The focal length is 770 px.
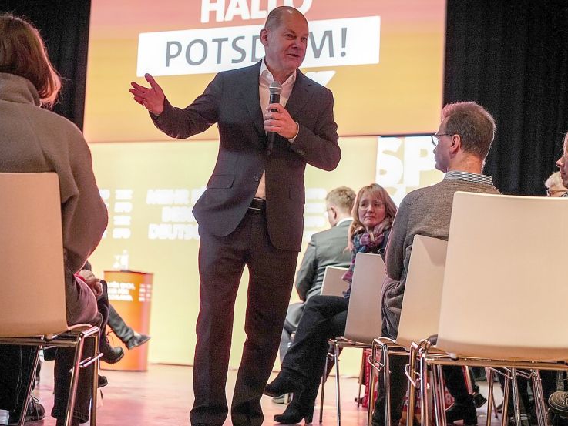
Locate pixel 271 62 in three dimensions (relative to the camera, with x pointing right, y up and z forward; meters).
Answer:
(-0.05, 0.57, 2.95)

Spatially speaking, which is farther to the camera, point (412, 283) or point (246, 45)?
point (246, 45)

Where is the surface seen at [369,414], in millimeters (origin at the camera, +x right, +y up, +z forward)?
(302, -710, 2734)

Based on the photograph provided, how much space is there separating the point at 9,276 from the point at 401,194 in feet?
17.1

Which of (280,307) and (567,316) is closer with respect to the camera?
(567,316)

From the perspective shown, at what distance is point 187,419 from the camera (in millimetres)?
3560

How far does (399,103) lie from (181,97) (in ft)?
6.77

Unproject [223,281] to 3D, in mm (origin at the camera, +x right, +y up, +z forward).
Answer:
(-222, -250, 2825)

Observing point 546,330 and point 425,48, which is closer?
point 546,330

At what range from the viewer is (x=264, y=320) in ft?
9.40

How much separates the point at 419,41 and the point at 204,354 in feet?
15.6

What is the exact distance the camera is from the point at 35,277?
6.16 ft

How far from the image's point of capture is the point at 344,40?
693 cm

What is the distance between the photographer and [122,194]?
7.74 m

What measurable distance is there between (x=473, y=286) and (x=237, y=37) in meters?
5.44

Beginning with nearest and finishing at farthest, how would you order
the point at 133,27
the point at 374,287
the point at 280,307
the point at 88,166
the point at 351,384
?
the point at 88,166 → the point at 280,307 → the point at 374,287 → the point at 351,384 → the point at 133,27

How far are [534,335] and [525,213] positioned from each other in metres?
0.33

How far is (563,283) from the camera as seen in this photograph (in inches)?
82.5

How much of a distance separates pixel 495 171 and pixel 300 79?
3.99 meters

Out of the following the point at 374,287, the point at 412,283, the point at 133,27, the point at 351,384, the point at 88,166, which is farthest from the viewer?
the point at 133,27

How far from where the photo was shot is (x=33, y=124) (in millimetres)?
1978

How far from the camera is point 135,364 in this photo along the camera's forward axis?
679cm

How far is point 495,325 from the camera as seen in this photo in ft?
6.83
